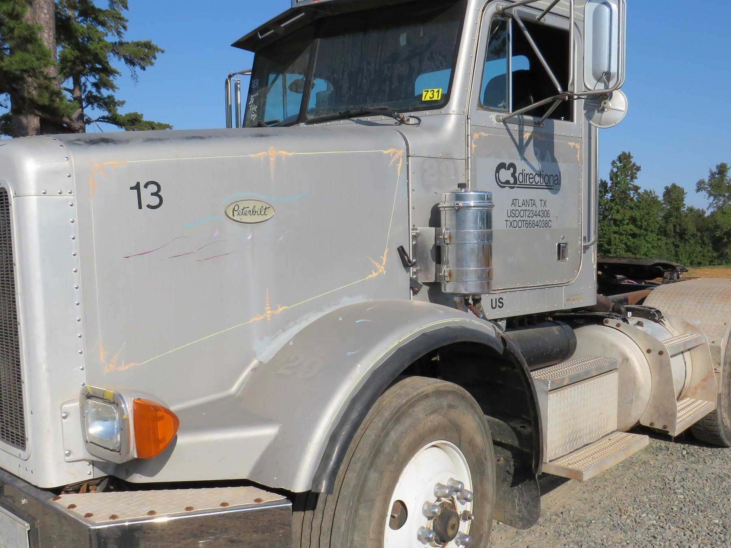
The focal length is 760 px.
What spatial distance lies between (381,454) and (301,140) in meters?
1.29

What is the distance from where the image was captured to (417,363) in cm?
353

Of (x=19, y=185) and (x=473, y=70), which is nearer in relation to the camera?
(x=19, y=185)

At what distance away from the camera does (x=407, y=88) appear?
12.6 feet

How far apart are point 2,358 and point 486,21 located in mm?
2703

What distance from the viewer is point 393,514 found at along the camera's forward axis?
2.93m

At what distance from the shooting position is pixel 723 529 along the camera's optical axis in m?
4.15

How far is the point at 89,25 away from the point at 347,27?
665 inches

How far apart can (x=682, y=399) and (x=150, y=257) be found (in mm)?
4197

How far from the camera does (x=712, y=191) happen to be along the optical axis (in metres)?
77.2

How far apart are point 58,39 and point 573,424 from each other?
48.8ft

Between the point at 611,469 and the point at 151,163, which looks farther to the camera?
the point at 611,469

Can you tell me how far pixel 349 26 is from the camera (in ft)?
13.4

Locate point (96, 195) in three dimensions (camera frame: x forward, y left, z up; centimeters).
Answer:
(249, 87, 25)

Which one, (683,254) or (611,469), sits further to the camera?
(683,254)

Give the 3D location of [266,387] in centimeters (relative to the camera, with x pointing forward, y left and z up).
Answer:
(271, 35, -41)

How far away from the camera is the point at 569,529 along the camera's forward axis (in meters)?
4.19

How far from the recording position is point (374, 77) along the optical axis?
155 inches

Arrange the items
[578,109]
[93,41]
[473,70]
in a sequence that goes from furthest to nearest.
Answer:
[93,41], [578,109], [473,70]

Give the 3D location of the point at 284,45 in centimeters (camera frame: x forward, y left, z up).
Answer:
(445, 47, 132)

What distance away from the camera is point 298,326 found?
2.99m

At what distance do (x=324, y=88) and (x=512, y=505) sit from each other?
2.35 m

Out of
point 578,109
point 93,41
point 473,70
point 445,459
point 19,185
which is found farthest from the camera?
point 93,41
